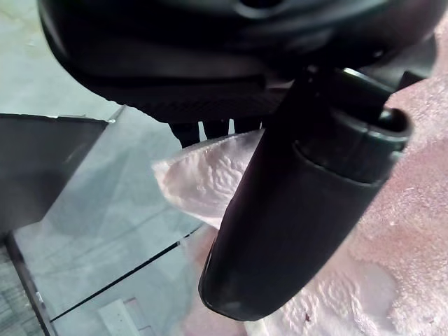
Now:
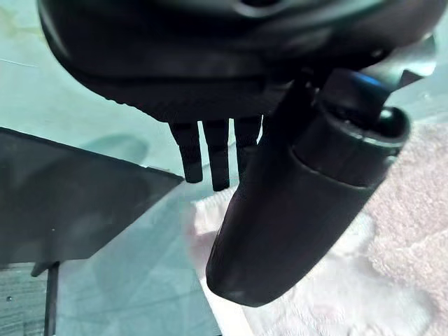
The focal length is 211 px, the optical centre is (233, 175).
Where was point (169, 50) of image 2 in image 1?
on the gripper
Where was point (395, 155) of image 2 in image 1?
on the gripper
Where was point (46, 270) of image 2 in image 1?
[3, 244]
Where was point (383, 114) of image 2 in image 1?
on the gripper
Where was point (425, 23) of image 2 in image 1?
on the gripper
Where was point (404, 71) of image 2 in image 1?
on the gripper
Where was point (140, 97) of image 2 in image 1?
on the gripper
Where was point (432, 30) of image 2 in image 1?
on the gripper
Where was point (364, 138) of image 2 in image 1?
on the gripper
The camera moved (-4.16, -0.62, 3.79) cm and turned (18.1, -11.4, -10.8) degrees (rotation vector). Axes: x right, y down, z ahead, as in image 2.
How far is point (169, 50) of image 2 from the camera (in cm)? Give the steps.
Same point in image 1: it moves with the camera, so can't triangulate
Estimated depth ≈ 4.7 cm
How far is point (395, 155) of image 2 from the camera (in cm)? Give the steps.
Same point in image 1: it moves with the camera, so can't triangulate
Estimated depth ≈ 4.9 cm
